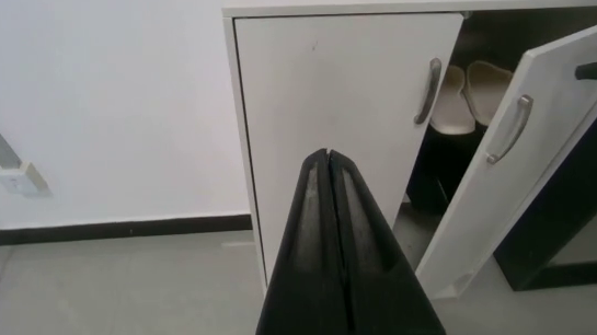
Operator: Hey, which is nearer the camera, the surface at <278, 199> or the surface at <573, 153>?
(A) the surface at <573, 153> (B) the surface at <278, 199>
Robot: (B) the surface at <278, 199>
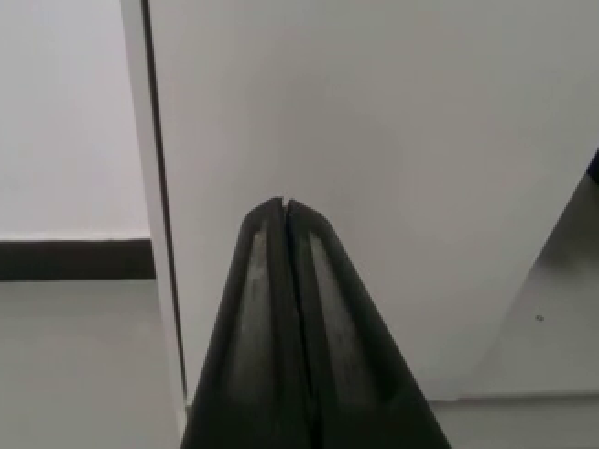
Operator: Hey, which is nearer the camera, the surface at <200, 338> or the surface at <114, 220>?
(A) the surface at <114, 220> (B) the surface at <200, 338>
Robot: (B) the surface at <200, 338>
